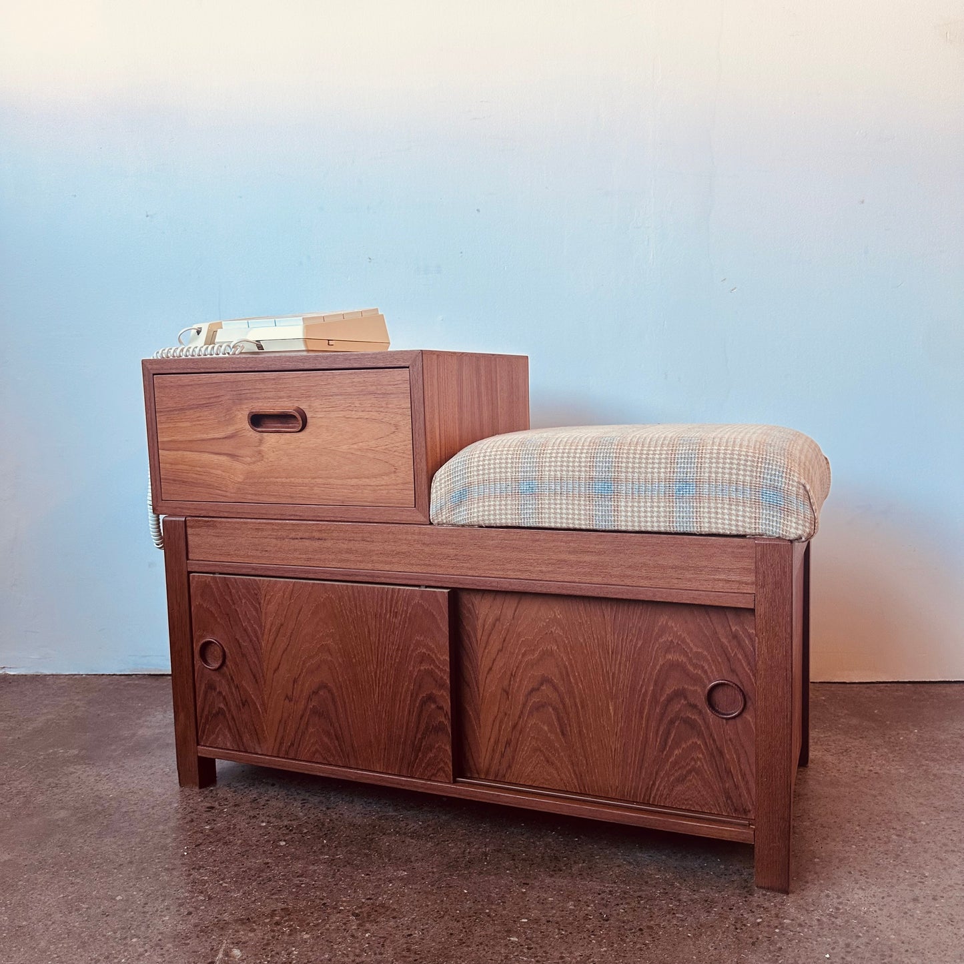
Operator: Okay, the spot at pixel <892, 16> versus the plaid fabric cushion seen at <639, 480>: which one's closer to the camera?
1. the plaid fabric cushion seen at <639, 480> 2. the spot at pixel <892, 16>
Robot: 1
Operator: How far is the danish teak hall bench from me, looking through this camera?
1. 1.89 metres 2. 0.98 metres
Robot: 1
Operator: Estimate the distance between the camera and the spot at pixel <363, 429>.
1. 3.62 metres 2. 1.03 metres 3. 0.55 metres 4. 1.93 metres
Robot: 4
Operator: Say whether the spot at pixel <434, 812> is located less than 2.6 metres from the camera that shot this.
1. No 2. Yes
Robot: 2
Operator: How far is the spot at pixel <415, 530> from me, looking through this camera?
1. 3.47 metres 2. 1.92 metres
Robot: 2
